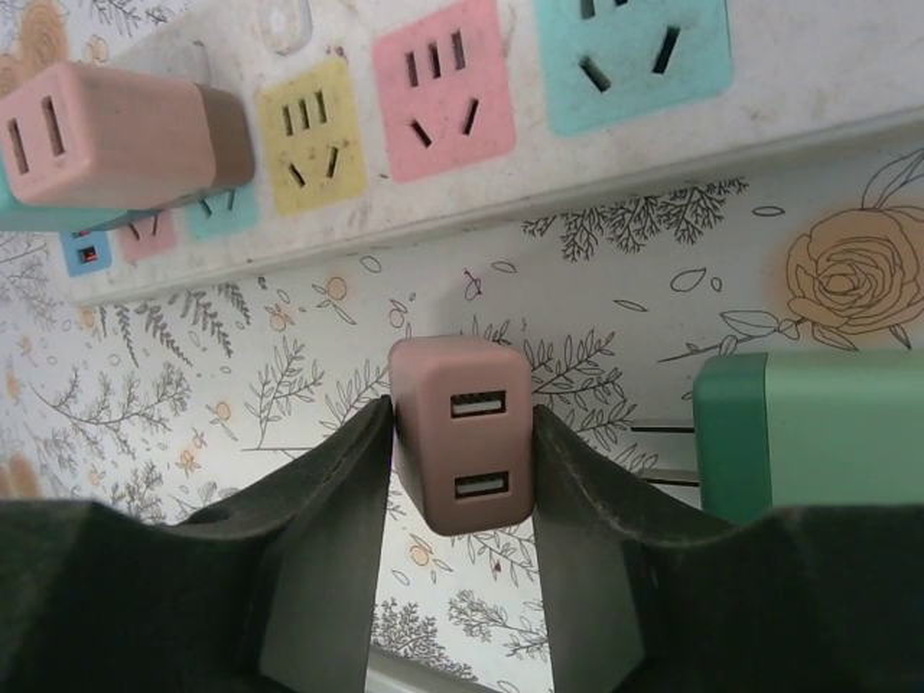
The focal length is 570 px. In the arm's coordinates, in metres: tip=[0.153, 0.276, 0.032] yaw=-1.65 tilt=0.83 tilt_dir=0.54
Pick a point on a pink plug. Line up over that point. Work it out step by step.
Pink plug: pixel (465, 455)
Where the gripper would land: (458, 417)
Error right in the image ≈ 0.016 m
Error up in the image ≈ 0.001 m
Image right, in the arm's axes = (cos(yaw), sin(yaw)) = (cos(-1.65), sin(-1.65)) = (-0.079, -0.997)
Image up, in the arm's axes = (-sin(yaw), cos(yaw)) = (0.997, -0.079)
Move = error right · image right + error up · image up = 0.016 · (-0.079, -0.997) + 0.001 · (0.997, -0.079) = (0.000, -0.016) m
Goal = tip + move = (0.153, 0.276) + (0.000, -0.016) = (0.153, 0.260) m
Length of the move = √(0.000² + (-0.016)²) = 0.016 m
Lined up to begin with (within 0.02 m)? 0.016 < 0.02, so yes
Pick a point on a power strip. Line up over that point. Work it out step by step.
Power strip: pixel (809, 71)
Where the gripper would land: (458, 417)
Error right in the image ≈ 0.071 m
Error up in the image ≈ 0.075 m
Image right, in the arm's axes = (cos(yaw), sin(yaw)) = (cos(-1.65), sin(-1.65)) = (-0.079, -0.997)
Image up, in the arm's axes = (-sin(yaw), cos(yaw)) = (0.997, -0.079)
Move = error right · image right + error up · image up = 0.071 · (-0.079, -0.997) + 0.075 · (0.997, -0.079) = (0.069, -0.077) m
Goal = tip + move = (0.153, 0.276) + (0.069, -0.077) = (0.222, 0.199) m
Length of the move = √(0.069² + (-0.077)²) = 0.103 m
Lined up to begin with (within 0.02 m)? 0.103 ≥ 0.02, so no
